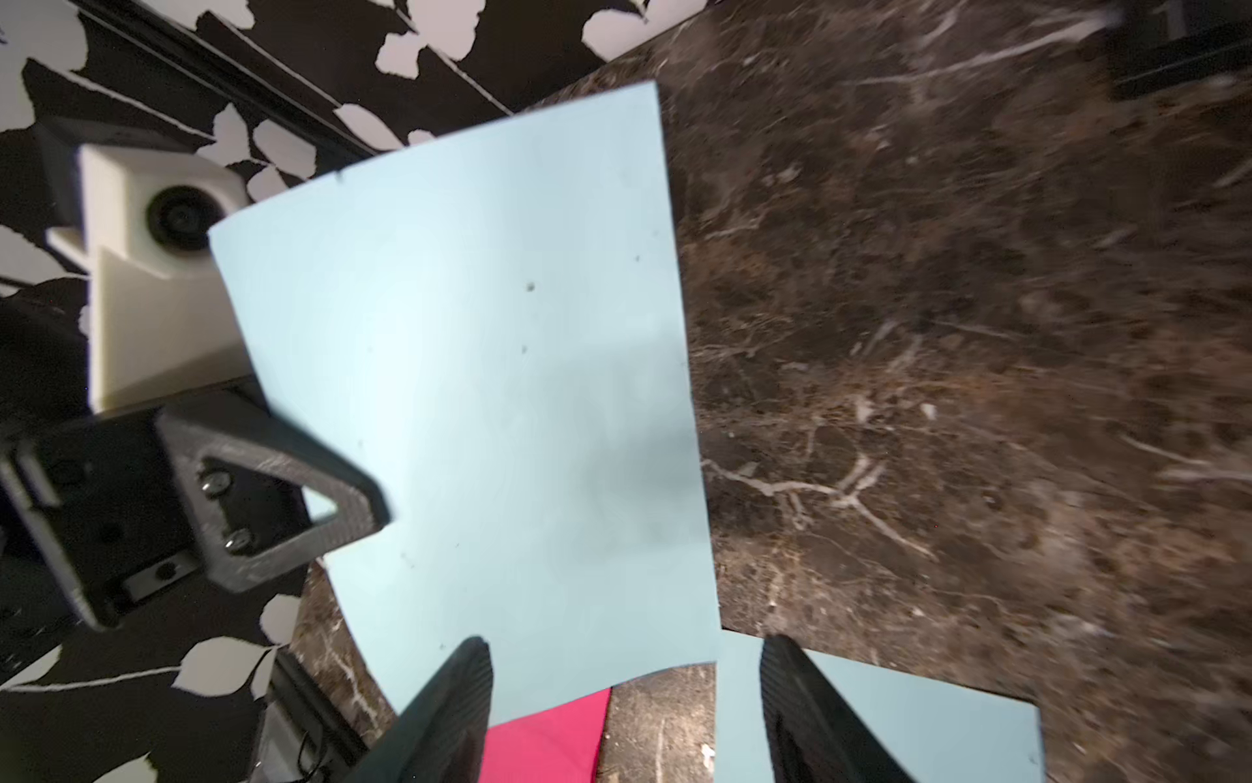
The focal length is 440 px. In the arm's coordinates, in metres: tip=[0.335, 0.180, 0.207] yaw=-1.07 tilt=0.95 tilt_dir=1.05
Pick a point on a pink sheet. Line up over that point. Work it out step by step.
Pink sheet: pixel (541, 748)
Where the gripper would land: (827, 592)
Error right in the image ~ -0.218 m
Error up in the image ~ -0.115 m
Image right, in the arm's axes = (cos(yaw), sin(yaw)) = (cos(-1.07), sin(-1.07)) = (0.480, -0.877)
Image up, in the arm's axes = (-sin(yaw), cos(yaw)) = (0.877, 0.480)
Move = error right * image right + error up * image up = -0.218 * (0.480, -0.877) + (-0.115) * (0.877, 0.480) = (-0.205, 0.136) m
Target = tip + move = (0.335, 0.180) + (-0.205, 0.136) = (0.130, 0.316) m
Distance to move = sqrt((-0.205)**2 + 0.136**2) = 0.246 m
Lined up to begin with (within 0.02 m)? 0.246 >= 0.02, so no
